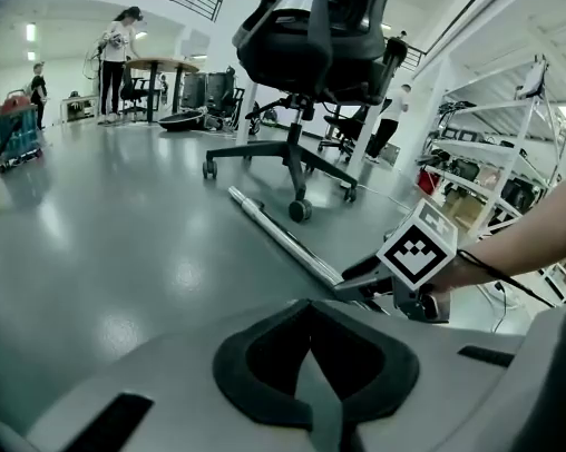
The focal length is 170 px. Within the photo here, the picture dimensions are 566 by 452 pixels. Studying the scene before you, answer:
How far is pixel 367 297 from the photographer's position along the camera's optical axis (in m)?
0.23

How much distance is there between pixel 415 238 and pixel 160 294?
368 millimetres

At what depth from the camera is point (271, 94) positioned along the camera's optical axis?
136.98 inches

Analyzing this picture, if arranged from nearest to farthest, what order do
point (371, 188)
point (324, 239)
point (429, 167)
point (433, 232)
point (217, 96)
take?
point (433, 232) → point (324, 239) → point (371, 188) → point (429, 167) → point (217, 96)

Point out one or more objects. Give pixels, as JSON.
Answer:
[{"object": "table", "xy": [163, 64]}]

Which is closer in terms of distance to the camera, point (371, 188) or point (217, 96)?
point (371, 188)

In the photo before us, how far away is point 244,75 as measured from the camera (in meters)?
3.38

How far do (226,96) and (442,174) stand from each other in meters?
4.33

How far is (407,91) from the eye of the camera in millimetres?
1964

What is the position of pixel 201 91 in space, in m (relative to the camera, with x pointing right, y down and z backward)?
(-2.212, -3.367, -3.472)

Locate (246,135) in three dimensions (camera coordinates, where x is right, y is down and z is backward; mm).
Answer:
(-247, -583, -1013)

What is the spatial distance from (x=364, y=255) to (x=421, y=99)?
6.25 meters

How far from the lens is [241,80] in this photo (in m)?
3.47

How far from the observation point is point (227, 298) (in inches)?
10.58

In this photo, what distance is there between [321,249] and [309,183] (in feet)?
1.61

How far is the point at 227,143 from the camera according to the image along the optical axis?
123.0cm

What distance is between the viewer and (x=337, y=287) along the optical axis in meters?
0.27
